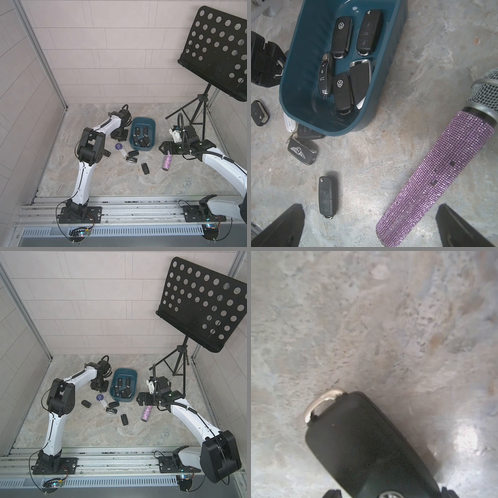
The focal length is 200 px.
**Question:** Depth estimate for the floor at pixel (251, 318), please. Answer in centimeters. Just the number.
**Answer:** 8.5

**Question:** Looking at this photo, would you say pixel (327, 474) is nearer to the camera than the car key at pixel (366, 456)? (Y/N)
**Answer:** N

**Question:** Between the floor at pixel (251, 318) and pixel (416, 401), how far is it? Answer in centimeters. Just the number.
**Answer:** 7.3

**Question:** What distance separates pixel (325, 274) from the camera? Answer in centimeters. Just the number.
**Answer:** 7.6

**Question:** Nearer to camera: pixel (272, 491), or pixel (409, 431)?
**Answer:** pixel (409, 431)

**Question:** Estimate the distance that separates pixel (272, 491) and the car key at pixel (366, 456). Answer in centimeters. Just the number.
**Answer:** 7.0

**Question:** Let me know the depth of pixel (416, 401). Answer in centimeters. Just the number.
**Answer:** 8.6

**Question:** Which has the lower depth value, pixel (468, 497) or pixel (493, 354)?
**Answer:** pixel (493, 354)

